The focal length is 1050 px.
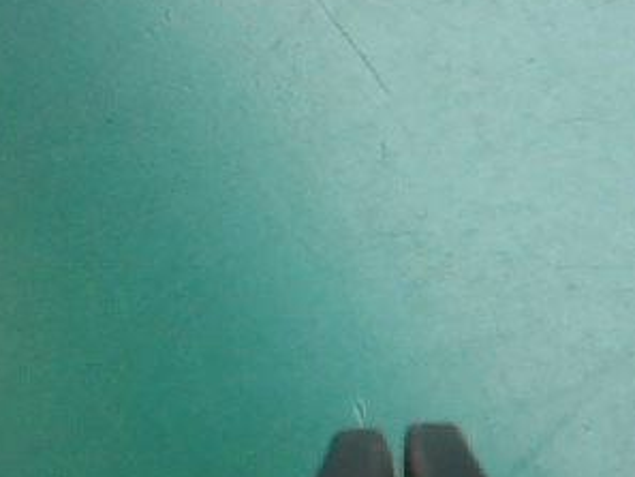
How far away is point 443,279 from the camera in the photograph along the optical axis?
0.28 meters

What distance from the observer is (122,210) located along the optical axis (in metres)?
0.30

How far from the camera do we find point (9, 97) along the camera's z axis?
12.44 inches

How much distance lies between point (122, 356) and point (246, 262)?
1.63 inches

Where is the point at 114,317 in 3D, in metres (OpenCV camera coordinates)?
(-0.055, 0.021, 0.291)

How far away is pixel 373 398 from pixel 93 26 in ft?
0.46

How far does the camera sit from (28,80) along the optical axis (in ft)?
1.04

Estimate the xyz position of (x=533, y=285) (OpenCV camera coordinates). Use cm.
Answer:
(5.6, 1.2, 27.1)

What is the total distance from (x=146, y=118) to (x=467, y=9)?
0.316 feet

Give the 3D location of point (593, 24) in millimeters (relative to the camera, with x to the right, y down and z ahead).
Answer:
(76, -59, 287)

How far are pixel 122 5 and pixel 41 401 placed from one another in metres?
0.12

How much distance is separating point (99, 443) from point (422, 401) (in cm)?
8.6

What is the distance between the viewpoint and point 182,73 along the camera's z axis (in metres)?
0.31

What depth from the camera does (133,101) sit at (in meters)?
0.31

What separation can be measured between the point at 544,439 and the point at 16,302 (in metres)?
0.15

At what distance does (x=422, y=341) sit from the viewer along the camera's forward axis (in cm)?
27.3

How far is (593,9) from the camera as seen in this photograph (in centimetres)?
28.9

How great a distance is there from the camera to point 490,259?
0.28 meters
